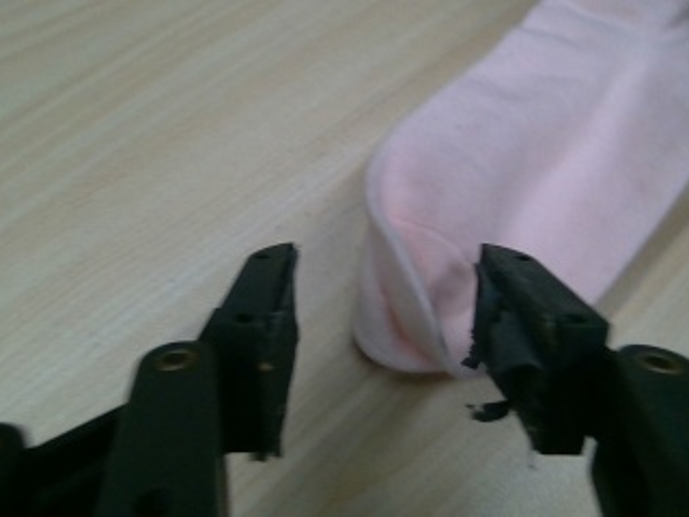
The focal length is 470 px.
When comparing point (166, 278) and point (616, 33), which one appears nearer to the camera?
point (166, 278)

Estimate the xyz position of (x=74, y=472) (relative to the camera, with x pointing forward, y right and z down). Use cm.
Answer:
(6.4, -3.7, 3.0)

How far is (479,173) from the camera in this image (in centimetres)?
12.2

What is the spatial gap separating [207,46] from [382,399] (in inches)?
5.48

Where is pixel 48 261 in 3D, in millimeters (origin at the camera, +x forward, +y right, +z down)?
(136, -87, 1)

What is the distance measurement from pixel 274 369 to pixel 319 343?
53 millimetres

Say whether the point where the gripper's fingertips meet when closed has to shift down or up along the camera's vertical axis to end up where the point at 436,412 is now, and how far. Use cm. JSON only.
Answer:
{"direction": "down", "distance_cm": 3.3}

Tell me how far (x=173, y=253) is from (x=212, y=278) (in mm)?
15

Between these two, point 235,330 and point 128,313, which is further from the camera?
point 128,313

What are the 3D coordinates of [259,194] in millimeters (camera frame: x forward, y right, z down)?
(147, -27, -20)

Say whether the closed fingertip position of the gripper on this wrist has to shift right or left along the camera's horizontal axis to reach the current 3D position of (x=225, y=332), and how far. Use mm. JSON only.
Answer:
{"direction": "left", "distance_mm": 29}

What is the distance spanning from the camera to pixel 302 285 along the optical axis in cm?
13.5

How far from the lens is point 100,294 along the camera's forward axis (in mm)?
133

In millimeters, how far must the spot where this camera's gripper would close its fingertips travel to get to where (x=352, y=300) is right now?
22

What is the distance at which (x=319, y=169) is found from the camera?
15.1 centimetres

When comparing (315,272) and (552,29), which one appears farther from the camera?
(552,29)

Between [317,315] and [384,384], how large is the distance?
0.026 m

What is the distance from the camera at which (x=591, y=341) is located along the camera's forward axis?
6.9cm

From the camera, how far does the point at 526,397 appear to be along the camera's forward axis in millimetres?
75

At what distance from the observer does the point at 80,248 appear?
13.8 cm

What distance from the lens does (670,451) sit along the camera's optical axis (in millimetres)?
52

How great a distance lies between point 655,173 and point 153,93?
0.164 m

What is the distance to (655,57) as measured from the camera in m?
0.164

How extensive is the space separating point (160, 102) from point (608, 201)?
146mm

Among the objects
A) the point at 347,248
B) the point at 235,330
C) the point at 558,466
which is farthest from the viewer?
the point at 347,248

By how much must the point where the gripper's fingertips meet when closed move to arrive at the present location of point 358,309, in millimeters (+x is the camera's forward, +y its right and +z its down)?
(17, -6, 7)

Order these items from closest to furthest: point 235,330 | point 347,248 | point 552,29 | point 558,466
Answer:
1. point 235,330
2. point 558,466
3. point 347,248
4. point 552,29
